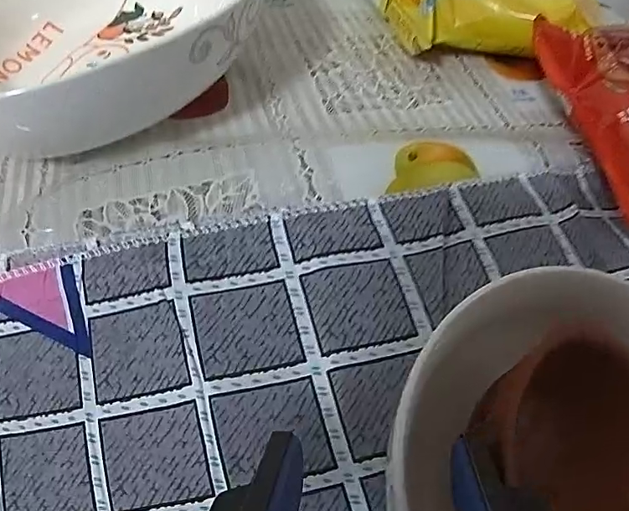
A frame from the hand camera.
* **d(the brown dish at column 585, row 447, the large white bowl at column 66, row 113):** 0.218 m.
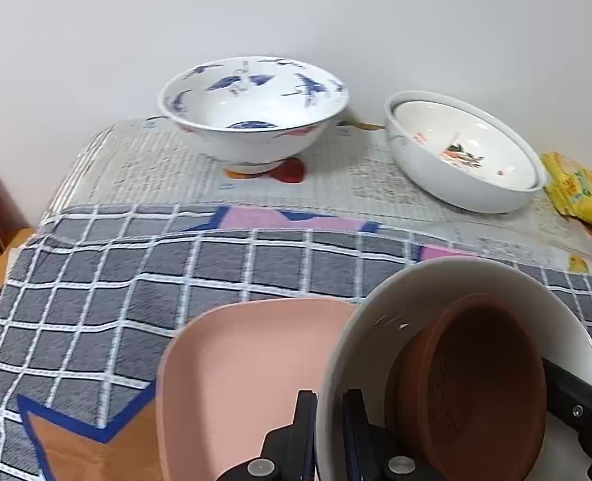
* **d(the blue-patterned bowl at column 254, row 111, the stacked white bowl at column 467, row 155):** 0.274 m.
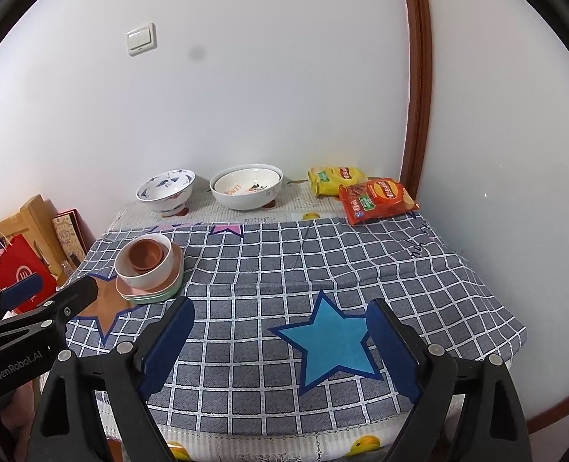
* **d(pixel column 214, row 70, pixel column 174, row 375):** 0.708 m.
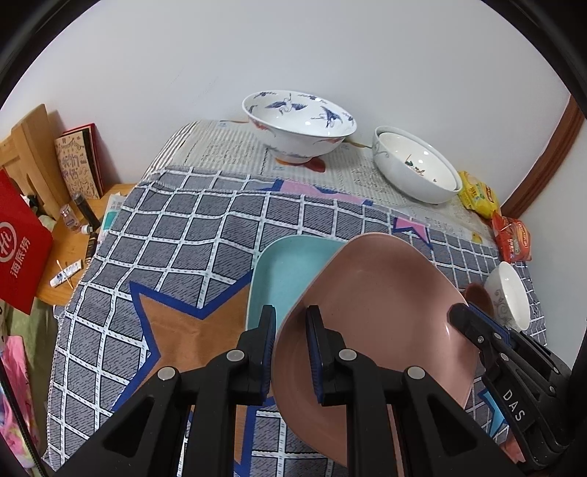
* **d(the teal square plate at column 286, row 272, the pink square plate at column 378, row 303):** 0.100 m.
